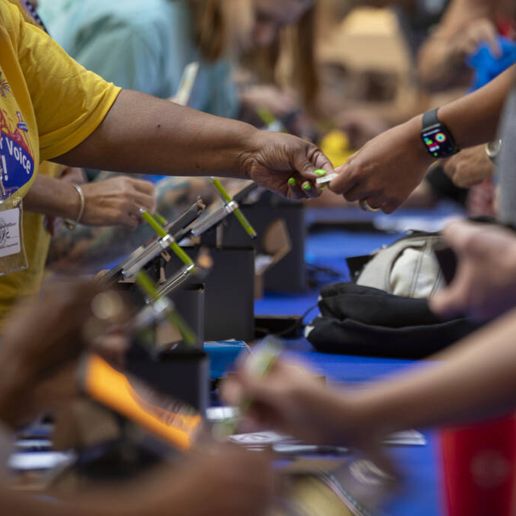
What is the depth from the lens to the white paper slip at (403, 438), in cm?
327.8
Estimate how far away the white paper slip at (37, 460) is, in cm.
309.2
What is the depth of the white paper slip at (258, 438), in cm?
321.1
